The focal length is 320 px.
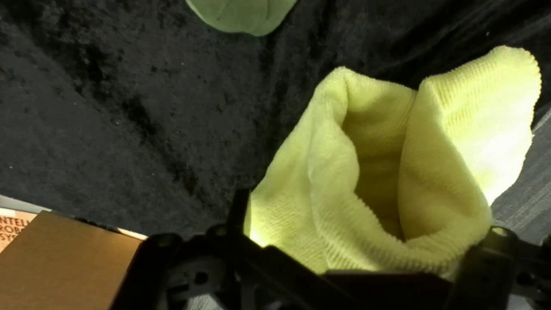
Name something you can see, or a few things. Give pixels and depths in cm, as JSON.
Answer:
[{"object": "clipped green leaf", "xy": [247, 15], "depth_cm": 14.3}, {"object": "yellow-green cloth", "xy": [426, 181], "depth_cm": 14.1}]

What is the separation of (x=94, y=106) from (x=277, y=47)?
0.114m

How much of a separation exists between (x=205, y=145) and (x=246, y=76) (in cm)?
5.2

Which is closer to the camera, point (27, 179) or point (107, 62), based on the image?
point (107, 62)

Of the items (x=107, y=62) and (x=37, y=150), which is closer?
(x=107, y=62)

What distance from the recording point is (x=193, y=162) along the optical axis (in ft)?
0.683

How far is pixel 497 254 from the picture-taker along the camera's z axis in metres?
0.096

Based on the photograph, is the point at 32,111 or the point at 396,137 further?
the point at 32,111

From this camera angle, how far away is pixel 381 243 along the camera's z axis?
11.2cm

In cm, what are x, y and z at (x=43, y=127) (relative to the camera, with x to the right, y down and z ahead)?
(-14.4, -1.8, 19.5)

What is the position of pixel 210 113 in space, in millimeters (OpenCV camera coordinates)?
(-40, -26, 191)

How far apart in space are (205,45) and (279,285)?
0.439ft

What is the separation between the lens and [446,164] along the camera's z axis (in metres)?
0.136

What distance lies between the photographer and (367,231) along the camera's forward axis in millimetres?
116

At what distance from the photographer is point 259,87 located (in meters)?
0.181

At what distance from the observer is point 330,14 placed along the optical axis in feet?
0.527

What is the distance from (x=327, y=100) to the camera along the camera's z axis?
0.505 ft
